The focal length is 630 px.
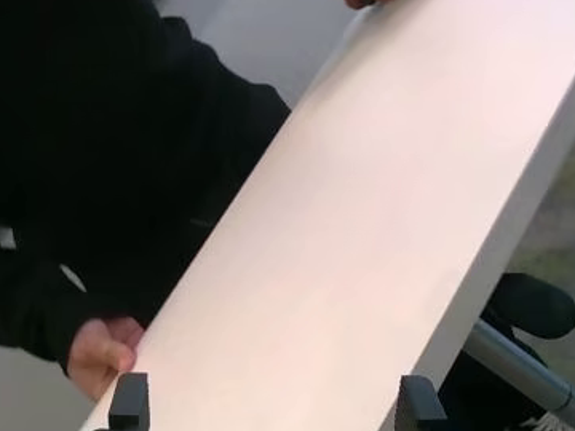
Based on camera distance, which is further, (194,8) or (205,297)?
(194,8)

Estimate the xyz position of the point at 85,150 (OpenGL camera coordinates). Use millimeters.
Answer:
(-229, 73, -696)

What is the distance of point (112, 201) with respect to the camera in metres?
0.740

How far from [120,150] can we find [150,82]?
0.287 feet

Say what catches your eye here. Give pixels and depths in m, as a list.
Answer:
- tabletop (401,198): 0.356 m

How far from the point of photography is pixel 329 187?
1.492 feet

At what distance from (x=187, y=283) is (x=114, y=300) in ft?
0.281

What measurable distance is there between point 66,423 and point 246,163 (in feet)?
2.521

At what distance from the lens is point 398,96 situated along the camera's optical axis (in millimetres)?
457

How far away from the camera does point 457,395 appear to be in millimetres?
1077

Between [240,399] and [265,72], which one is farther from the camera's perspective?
[265,72]

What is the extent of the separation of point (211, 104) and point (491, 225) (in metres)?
0.571

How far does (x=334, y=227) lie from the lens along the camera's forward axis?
1.327ft

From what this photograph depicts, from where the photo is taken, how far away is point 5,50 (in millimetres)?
622

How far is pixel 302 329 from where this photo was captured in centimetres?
35.3

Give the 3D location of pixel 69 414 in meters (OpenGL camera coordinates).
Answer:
(-0.450, -0.411, -1.248)

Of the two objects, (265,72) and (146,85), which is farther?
(265,72)

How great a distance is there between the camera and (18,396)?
47.45 inches
